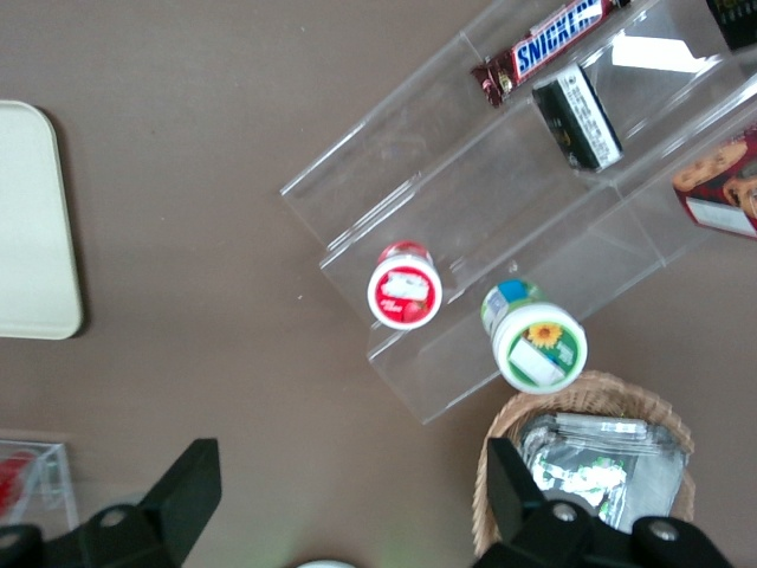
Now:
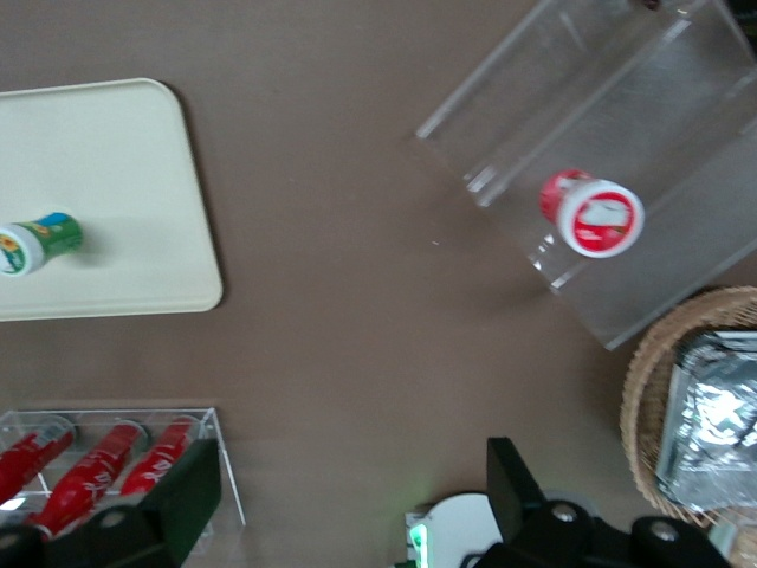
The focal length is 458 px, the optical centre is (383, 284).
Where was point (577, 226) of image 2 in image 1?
[379, 295]
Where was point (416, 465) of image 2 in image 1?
[272, 525]
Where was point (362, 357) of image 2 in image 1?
[221, 405]
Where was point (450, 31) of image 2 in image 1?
[320, 99]
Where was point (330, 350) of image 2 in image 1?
[189, 394]
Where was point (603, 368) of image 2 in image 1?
[462, 441]
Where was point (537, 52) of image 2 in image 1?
[401, 129]
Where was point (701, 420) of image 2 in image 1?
hidden
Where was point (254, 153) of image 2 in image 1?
[126, 188]
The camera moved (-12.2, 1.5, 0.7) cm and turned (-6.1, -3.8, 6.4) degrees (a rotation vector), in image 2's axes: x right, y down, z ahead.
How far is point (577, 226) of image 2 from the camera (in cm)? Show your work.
In image 1: (379, 295)
Lens distortion: small
Without the rotation = (379, 295) rotated by (6.1, 3.8, -6.4) degrees = (408, 245)
Shift in x = 408 - 577 = -169 px
Pixels from centre = 408 - 383 = 25 px
Depth = (focal length · move right - pixels from centre · move ahead) / shift = (458 · (-12.2) - 25 · 0.7) / (-169) = (-5587.6 - 17.5) / (-169) = -5605.1 / (-169) = 33.2 cm
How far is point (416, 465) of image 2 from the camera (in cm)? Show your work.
In image 1: (272, 525)
Lens distortion: small
Without the rotation = (272, 525) rotated by (6.1, 3.8, -6.4) degrees = (331, 472)
Shift in x = 331 - 416 = -85 px
Pixels from centre = 331 - 383 = -52 px
Depth = (focal length · move right - pixels from centre · move ahead) / shift = (458 · (-12.2) - (-52) · 0.7) / (-85) = (-5587.6 - (-36.4)) / (-85) = -5551.2 / (-85) = 65.3 cm
